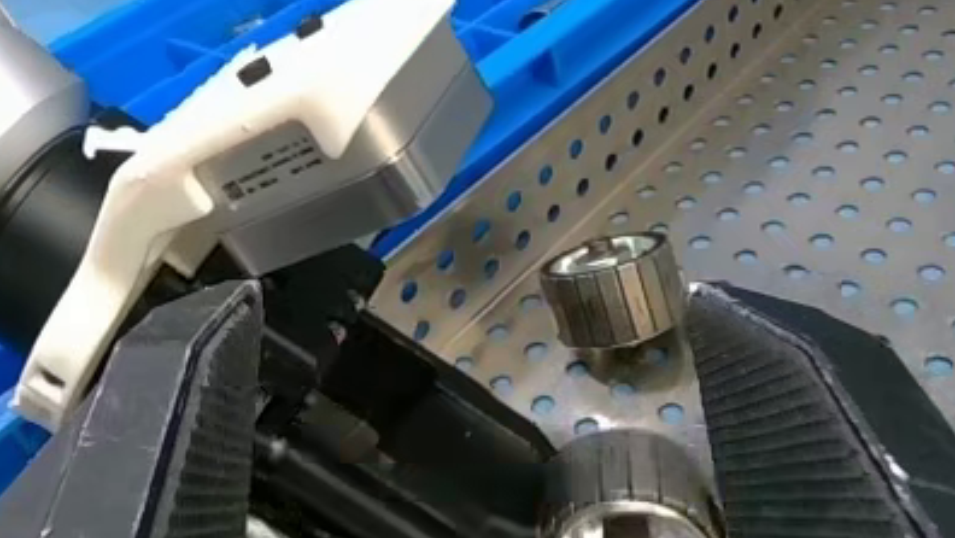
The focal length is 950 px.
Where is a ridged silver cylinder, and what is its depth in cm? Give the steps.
Position in the image: (616, 290)
Opposite edges: (554, 312), (678, 271)
Size in the image = sqrt((678 - 554)^2 + (312 - 271)^2) = 131 px
Real size ≈ 3.3 cm
Distance from the camera = focal length * real size / size in the image = 950 * 3.3 / 131 = 23.9 cm
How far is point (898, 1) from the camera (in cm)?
35.4
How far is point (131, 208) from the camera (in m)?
0.150
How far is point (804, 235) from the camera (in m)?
0.271
